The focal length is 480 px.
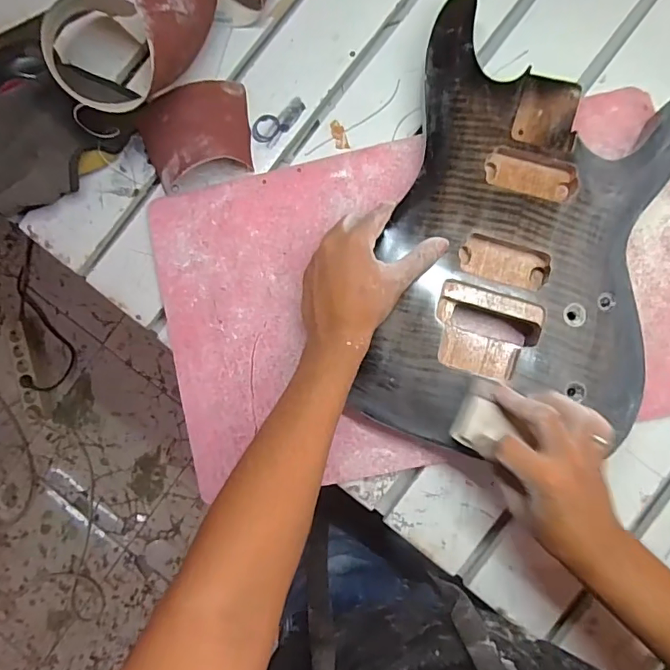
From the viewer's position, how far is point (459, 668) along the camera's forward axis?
0.39m

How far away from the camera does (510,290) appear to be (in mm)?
454

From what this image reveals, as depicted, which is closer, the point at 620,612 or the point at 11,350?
the point at 620,612

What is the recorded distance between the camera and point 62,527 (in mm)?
1333

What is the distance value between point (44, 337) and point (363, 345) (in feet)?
4.18

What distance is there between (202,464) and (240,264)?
0.707 ft

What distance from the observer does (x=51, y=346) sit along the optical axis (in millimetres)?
1358

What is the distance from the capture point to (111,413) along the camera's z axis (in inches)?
52.83

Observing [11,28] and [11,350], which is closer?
[11,28]

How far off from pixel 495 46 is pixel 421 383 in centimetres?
37.3

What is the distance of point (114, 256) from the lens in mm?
531

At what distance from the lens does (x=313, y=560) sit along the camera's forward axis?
1.892 ft

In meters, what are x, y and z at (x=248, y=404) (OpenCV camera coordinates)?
(-0.091, 0.073, 0.504)

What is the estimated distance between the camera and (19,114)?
0.53 meters

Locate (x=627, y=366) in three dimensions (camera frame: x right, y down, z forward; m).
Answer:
(0.272, 0.029, 0.445)

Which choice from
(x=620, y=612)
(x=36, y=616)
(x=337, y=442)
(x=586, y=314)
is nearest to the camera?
(x=620, y=612)

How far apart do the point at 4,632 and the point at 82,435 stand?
57.0 centimetres

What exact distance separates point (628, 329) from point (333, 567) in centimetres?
40.8

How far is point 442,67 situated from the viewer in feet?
1.53

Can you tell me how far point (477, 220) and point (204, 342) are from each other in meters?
0.30

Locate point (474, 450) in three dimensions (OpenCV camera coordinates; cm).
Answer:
(12.3, 10.2, 42.3)

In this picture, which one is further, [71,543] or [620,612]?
[71,543]

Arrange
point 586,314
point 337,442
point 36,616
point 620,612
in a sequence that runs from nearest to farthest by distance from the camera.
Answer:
point 620,612 → point 586,314 → point 337,442 → point 36,616
